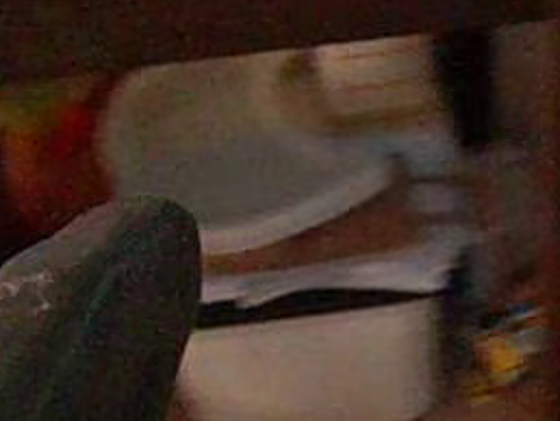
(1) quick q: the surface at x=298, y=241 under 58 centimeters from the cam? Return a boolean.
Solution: false
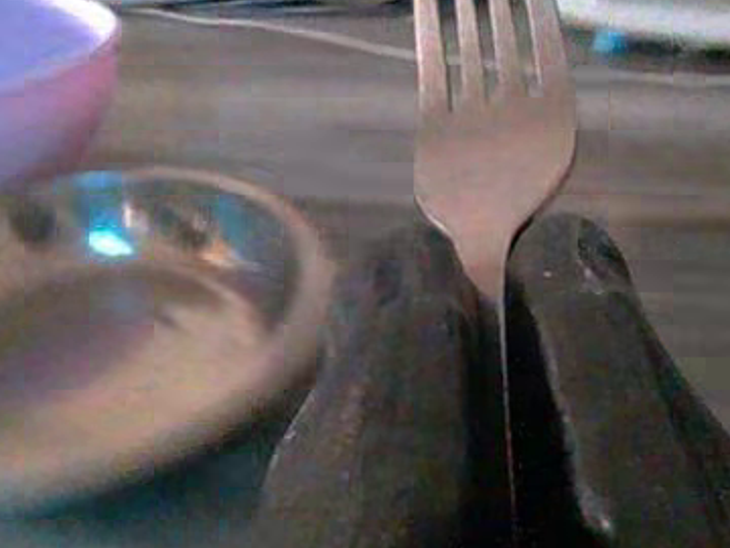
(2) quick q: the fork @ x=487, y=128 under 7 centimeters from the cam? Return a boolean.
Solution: false
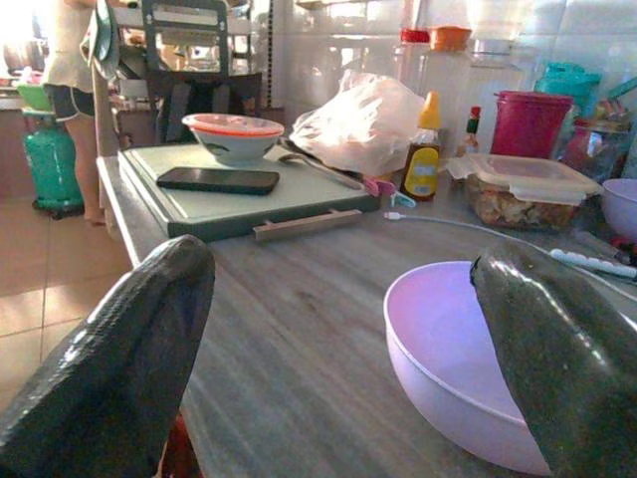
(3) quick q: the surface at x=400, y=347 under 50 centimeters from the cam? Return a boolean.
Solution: true
